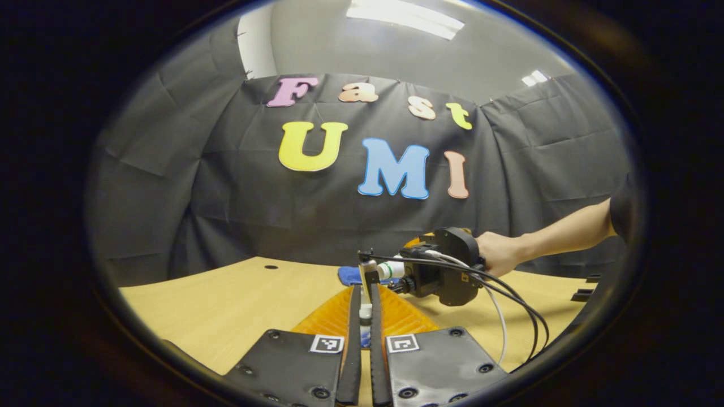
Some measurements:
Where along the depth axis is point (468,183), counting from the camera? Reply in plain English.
Roughly 96.1 cm.
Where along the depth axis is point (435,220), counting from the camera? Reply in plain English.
Roughly 89.4 cm.
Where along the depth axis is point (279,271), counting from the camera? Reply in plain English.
Roughly 61.3 cm.
